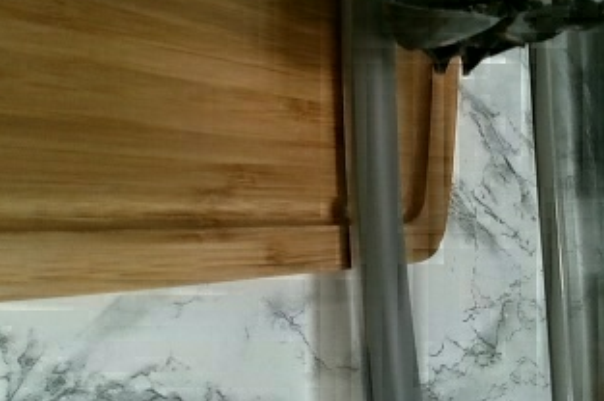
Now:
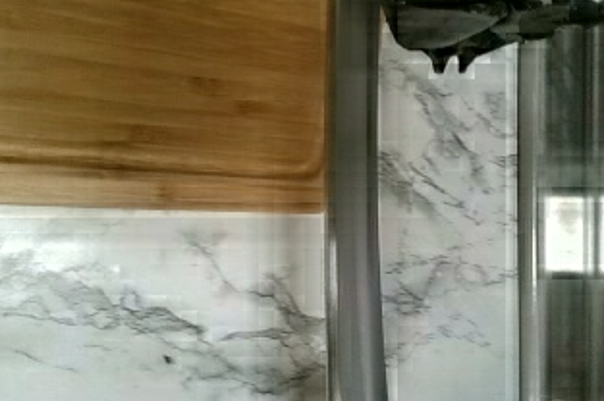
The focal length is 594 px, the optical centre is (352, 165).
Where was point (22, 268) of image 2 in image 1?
[73, 384]
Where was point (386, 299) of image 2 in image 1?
[465, 351]
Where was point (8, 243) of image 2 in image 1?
[52, 350]
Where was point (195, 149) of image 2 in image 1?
[300, 192]
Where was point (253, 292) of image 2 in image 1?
[345, 366]
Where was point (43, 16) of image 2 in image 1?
[112, 12]
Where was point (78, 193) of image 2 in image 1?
[170, 266]
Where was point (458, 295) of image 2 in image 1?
[522, 336]
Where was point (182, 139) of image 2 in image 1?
[285, 180]
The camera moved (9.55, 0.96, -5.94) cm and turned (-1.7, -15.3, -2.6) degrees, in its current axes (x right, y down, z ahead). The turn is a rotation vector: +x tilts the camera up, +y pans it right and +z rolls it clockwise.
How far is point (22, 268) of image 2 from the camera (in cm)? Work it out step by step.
In image 1: (73, 384)
Lens distortion: small
With the camera's turn undone = (73, 384) rotated by (1.7, 15.3, 2.6) degrees = (242, 339)
Shift in x = 242 - 22 = 220 px
Pixels from centre = 242 - 352 = -110 px
Depth = (focal length · move right - pixels from centre · move ahead) / shift = (594 · 9.55 - (-110) · (-5.94)) / 220 = (5672.7 - 653.4) / 220 = 5019.3 / 220 = 22.8 cm
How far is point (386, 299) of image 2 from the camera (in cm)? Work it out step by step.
In image 1: (465, 351)
Lens distortion: small
With the camera's turn undone = (465, 351) rotated by (1.7, 15.3, 2.6) degrees = (631, 357)
Shift in x = 631 - 386 = 245 px
Pixels from centre = 631 - 352 = 279 px
Depth = (focal length · move right - pixels from centre · move ahead) / shift = (594 · 9.55 - 279 · (-5.94)) / 245 = (5672.7 - (-1657.26)) / 245 = 7329.96 / 245 = 29.9 cm
